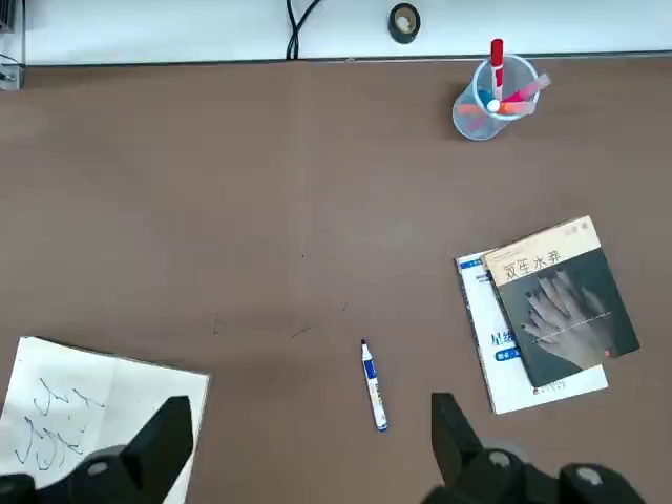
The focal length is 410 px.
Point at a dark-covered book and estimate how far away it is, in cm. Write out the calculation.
Pixel: (561, 301)
Endpoints: (535, 235), (586, 368)
Apparent size = sqrt((586 - 535)^2 + (368 - 235)^2) = 142 px
Real size ≈ 20.7 cm
Depth = focal length * real size / apparent size = 410 * 20.7 / 142 = 59.8 cm
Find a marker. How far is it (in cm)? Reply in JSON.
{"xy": [368, 359], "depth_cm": 59.9}
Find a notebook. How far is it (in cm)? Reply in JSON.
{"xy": [76, 403], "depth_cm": 58.9}
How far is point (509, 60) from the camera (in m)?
0.535
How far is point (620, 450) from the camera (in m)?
0.601
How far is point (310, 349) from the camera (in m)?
0.610
